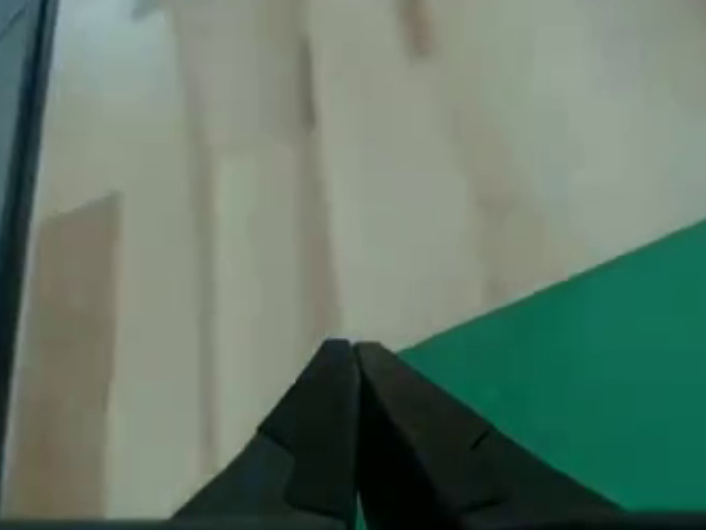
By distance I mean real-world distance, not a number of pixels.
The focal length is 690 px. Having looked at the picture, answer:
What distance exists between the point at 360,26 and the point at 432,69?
39mm

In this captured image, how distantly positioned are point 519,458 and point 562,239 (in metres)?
0.126

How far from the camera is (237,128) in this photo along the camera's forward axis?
0.845 feet

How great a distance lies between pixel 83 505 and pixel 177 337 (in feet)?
0.207

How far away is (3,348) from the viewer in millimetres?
266

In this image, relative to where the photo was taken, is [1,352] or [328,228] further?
[1,352]

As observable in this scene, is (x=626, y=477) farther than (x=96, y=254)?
No

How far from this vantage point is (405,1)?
9.64 inches

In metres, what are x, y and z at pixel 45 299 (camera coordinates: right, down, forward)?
(-0.124, 0.014, 0.269)

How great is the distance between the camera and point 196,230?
24.7 cm

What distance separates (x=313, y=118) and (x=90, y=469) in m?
0.143

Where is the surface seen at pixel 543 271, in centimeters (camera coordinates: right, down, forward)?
(4.9, 0.2, 18.6)

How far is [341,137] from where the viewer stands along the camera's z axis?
0.234 m

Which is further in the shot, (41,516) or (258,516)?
(41,516)

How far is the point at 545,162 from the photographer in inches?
7.80

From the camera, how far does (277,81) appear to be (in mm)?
258

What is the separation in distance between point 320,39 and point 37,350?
0.161 meters

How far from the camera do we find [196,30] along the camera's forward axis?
0.292 m

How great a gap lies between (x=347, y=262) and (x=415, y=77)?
0.067 metres

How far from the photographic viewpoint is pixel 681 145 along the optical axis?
0.184 m

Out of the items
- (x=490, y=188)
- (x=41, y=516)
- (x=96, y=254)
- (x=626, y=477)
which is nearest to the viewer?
(x=626, y=477)

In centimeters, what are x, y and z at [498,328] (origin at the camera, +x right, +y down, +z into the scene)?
(3.2, 1.4, 15.6)

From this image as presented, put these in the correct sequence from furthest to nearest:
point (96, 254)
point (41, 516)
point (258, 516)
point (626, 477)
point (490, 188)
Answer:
point (96, 254) > point (41, 516) > point (490, 188) > point (626, 477) > point (258, 516)
